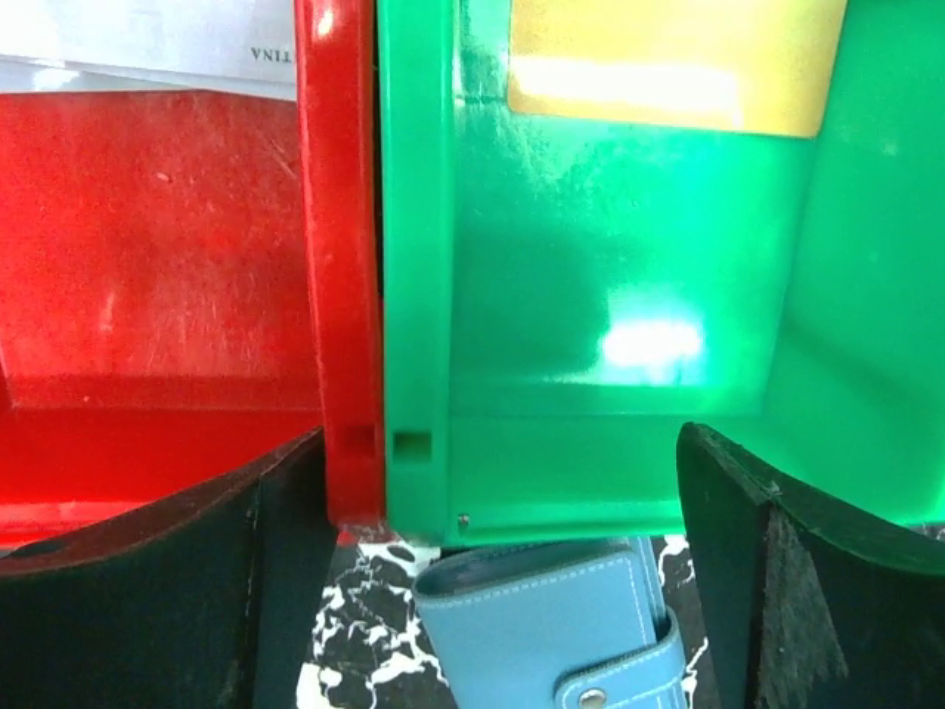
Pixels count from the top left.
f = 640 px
If I'm looking through this camera, how far away is the wallet, in centimeters? No need to be exact. Don't use digits. -> twenty centimetres
Could you estimate how far the gold card is from the camera, in centimeters? No need to be exact. Don't use digits. -> seventeen centimetres
Which way must you shift to be aligned with the gold card: left or right? -> right
Determine the left-right offset of the wallet from the fingertips. Answer in centimeters. No need to be exact. Don't use digits. -> right: one centimetre
